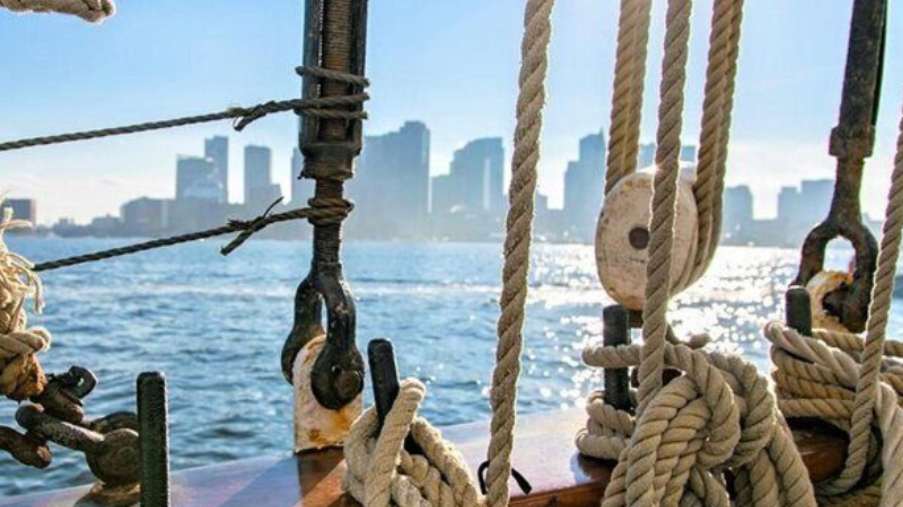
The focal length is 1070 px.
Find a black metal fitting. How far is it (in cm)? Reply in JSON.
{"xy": [153, 466], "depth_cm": 112.9}
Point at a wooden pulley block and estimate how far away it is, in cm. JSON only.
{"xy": [636, 236], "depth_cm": 136.3}
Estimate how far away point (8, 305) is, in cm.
115.1
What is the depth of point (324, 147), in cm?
141.7
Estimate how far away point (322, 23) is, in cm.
143.4
